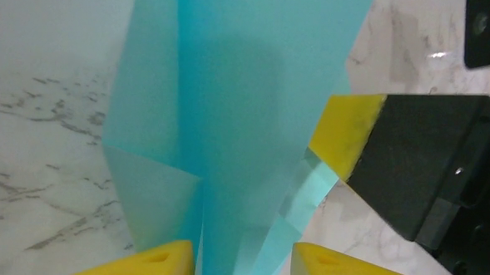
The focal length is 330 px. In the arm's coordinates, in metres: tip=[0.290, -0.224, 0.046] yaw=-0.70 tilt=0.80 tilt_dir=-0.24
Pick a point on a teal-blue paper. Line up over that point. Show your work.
Teal-blue paper: at (238, 46)
Spot straight below the gripper: (186, 227)
Gap right in the image ≈ 0.015 m
Gap up in the image ≈ 0.063 m
Image right, in the arm's axes = (cos(yaw), sin(yaw)) = (cos(-0.70), sin(-0.70)) = (0.765, -0.644)
Image up, in the arm's axes = (-sin(yaw), cos(yaw)) = (0.644, 0.765)
Move = gap right · image right + gap up · image up = 0.015 · (0.765, -0.644) + 0.063 · (0.644, 0.765) = (0.052, 0.039) m
Goal = tip + move = (0.290, -0.224) + (0.052, 0.039) = (0.342, -0.185) m
Distance to move = √(0.052² + 0.039²) = 0.065 m
Lined up to begin with (within 0.02 m)? 0.065 ≥ 0.02, so no
